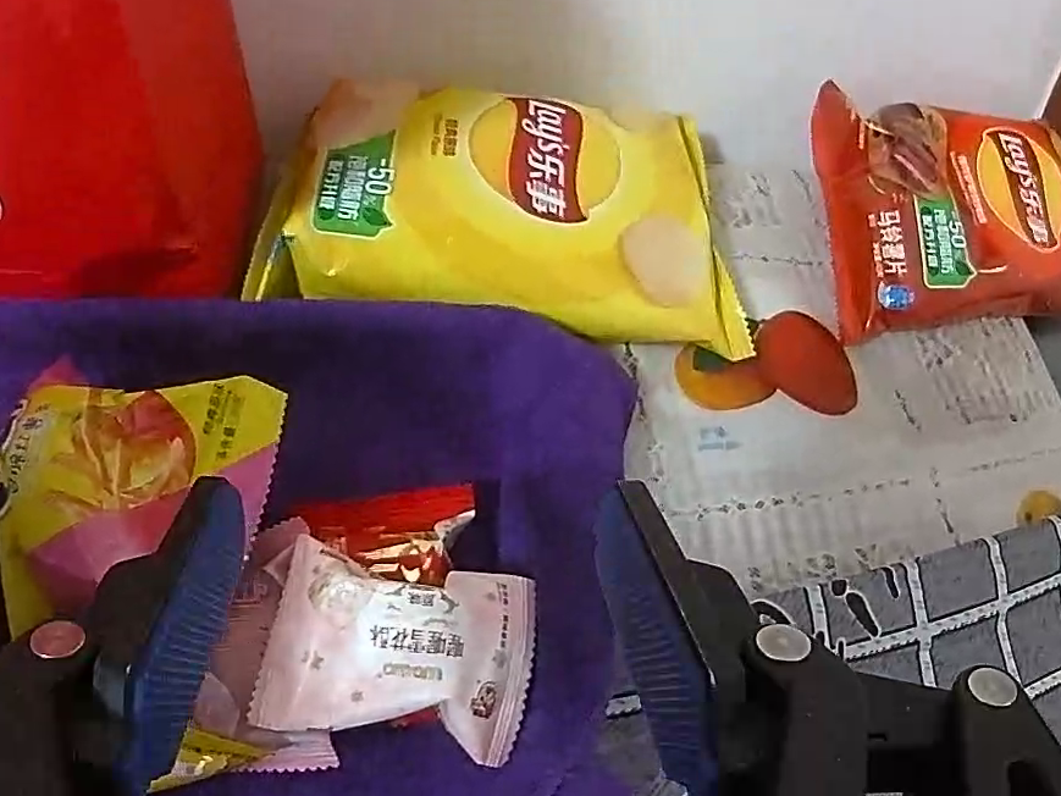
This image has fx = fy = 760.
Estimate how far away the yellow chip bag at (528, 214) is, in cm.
29.2
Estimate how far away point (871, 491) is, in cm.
24.1
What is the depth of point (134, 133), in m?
0.201
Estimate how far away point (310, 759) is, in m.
0.166
